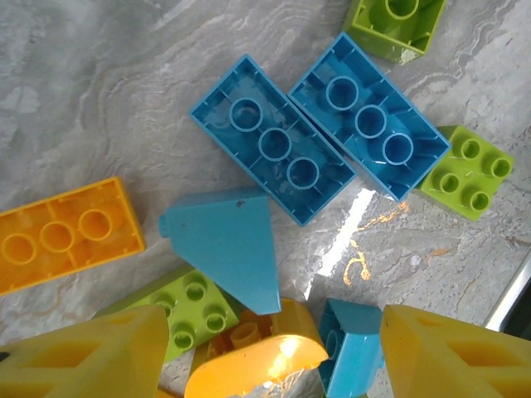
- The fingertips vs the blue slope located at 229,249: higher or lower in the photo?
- The fingertips are lower in the photo.
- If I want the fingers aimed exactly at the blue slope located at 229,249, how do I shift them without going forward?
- The sideways and vertical offset from the gripper's axis to the blue slope located at 229,249 is 1.7 cm to the left and 0.1 cm up.
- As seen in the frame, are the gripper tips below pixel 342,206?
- Yep.
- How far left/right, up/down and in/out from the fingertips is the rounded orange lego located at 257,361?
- In gripper coordinates, the offset from the fingertips to the rounded orange lego located at 257,361 is 0.6 cm to the left, 4.6 cm down and 2.3 cm forward.
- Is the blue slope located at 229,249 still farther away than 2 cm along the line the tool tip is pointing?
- yep
